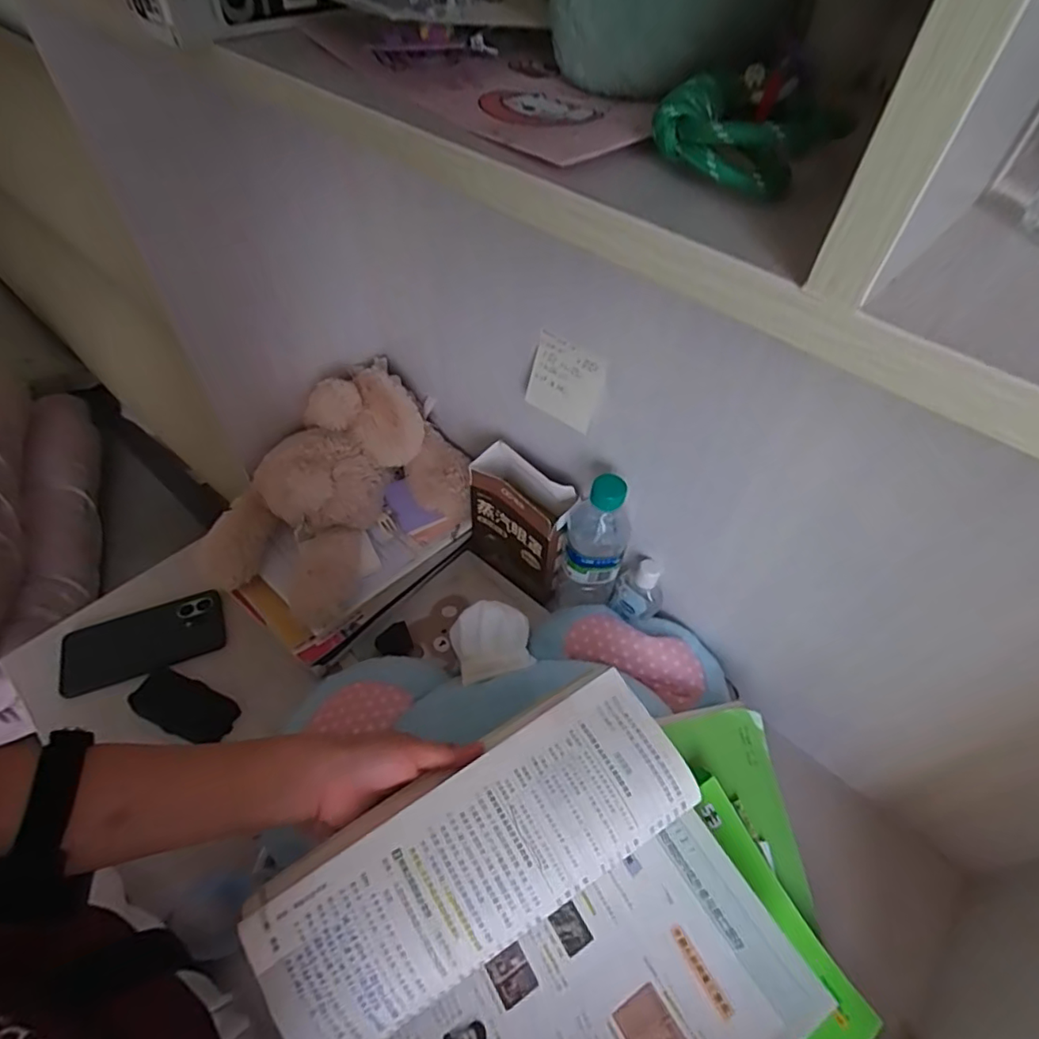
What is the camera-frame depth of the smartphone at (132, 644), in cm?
65.1
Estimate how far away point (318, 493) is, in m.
0.588
